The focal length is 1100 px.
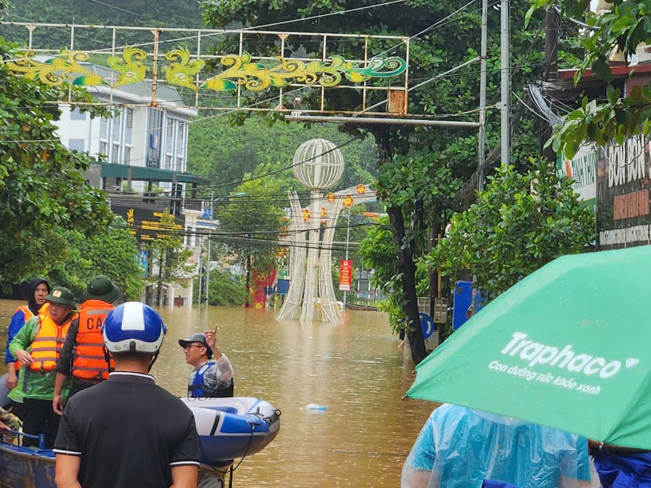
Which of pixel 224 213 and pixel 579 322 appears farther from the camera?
pixel 224 213

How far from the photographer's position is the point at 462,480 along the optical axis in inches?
159

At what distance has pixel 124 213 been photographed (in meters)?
66.2

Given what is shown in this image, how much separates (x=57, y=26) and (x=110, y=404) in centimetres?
1550

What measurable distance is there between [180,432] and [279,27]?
20.9 m

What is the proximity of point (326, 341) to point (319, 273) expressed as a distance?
2155 cm

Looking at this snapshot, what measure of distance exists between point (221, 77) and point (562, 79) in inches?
228

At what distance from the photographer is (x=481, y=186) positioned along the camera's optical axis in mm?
20467

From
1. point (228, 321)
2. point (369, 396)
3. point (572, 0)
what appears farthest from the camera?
point (228, 321)

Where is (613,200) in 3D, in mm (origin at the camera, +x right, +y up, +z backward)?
(3714, 564, -14240)

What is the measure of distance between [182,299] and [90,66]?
2324 cm

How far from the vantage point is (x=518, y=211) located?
14.7 meters

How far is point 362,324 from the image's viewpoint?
59905 mm

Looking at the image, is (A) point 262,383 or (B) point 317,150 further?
(B) point 317,150

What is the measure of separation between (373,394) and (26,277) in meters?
12.0

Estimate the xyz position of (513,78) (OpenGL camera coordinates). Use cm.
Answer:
(378, 332, -2217)

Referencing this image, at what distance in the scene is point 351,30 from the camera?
23781 millimetres

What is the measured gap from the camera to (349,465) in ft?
39.0

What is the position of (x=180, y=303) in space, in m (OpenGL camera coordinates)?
(-10.29, -4.25, -78.13)

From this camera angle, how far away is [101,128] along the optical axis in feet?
255

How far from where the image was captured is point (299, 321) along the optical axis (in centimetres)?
5666

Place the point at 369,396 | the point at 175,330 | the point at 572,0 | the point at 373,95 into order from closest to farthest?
the point at 572,0
the point at 369,396
the point at 373,95
the point at 175,330

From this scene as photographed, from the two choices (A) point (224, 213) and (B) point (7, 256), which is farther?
(A) point (224, 213)
